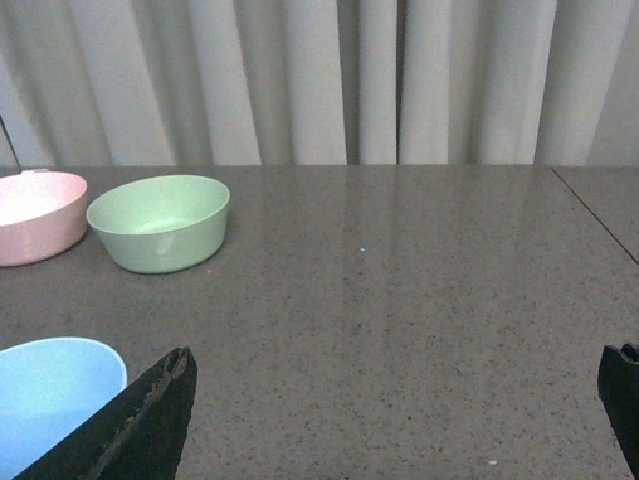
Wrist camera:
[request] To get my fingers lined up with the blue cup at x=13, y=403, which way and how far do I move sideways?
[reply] left: 15.7cm
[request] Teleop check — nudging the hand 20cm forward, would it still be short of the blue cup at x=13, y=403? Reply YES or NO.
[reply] NO
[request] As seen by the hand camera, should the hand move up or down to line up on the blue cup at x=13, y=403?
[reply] down
